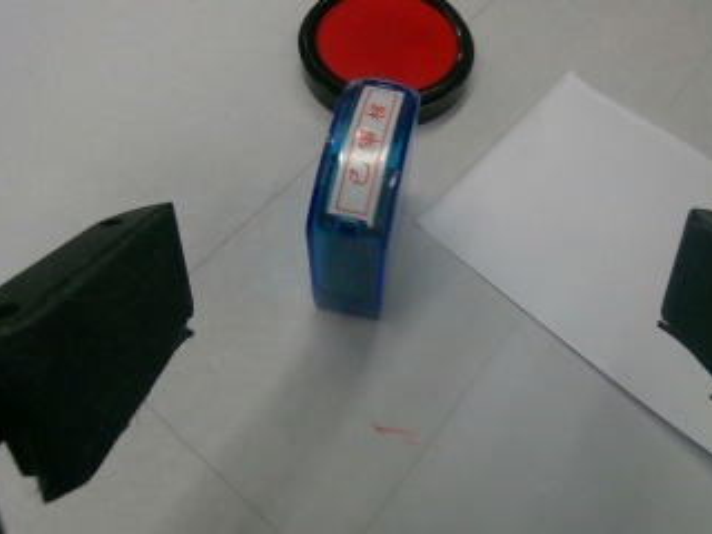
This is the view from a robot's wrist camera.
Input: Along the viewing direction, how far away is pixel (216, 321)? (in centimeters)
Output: ~15.4 cm
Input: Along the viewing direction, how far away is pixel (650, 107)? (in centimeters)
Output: ~19.2 cm
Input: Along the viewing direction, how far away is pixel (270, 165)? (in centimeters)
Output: ~17.8 cm
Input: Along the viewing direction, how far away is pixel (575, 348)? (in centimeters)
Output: ~15.0 cm
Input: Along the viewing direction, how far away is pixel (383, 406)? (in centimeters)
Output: ~14.4 cm
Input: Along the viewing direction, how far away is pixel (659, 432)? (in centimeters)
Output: ~14.0 cm
